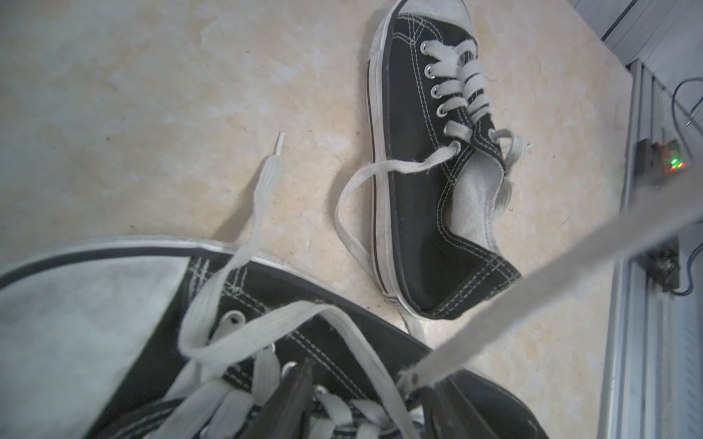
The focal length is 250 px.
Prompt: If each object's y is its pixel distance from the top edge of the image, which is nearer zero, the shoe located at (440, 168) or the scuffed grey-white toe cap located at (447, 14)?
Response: The scuffed grey-white toe cap.

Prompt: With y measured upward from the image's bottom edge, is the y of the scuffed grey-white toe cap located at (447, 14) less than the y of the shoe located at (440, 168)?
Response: No.

